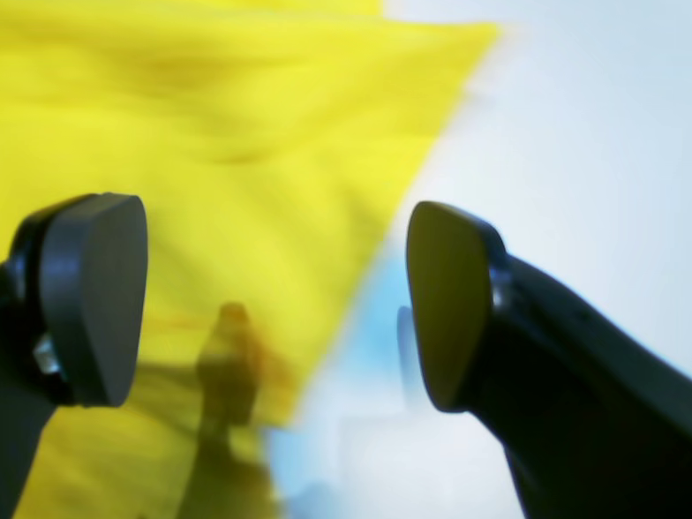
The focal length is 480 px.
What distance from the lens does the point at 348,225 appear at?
20.2 cm

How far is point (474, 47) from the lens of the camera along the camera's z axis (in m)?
0.206

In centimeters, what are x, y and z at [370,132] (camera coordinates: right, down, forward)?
(0.9, -5.2, 20.4)

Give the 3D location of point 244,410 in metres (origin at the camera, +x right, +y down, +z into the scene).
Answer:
(-0.043, 0.064, 0.198)

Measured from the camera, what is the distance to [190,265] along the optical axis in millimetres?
200

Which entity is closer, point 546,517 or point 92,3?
point 546,517

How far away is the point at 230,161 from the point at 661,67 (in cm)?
17.0

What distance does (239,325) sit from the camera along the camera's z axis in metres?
0.200

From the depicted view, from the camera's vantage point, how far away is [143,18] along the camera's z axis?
0.661 ft

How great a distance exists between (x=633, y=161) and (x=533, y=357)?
163 millimetres

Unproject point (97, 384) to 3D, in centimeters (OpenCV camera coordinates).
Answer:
(-4.2, 2.1, 7.6)

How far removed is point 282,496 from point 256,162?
0.140 m

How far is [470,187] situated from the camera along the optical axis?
0.668 ft

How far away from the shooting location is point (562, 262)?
201 millimetres

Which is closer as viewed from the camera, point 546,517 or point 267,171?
point 546,517

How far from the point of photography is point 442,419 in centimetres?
19.8

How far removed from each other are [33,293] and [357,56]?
168 millimetres

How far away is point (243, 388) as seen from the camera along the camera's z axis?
199 mm

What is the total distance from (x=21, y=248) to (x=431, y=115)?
0.170 m

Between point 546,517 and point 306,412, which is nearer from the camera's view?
point 546,517

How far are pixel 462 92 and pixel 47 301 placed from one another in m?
0.181
